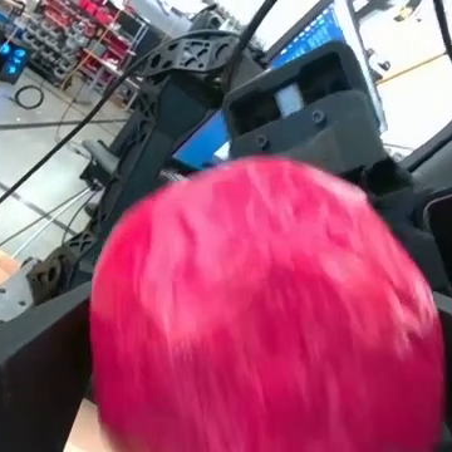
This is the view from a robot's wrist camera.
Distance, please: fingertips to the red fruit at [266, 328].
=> 38 millimeters.
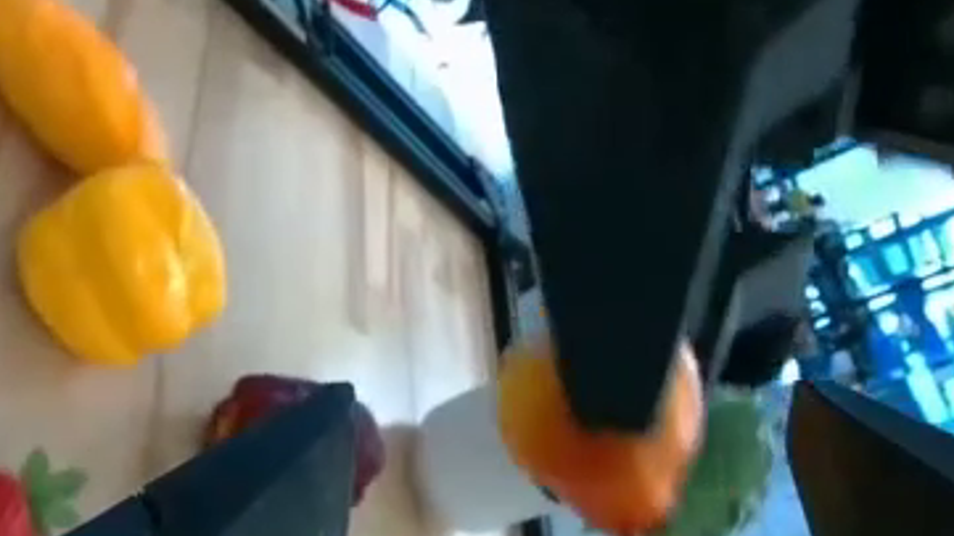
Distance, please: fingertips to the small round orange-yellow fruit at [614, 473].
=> 17 millimeters.
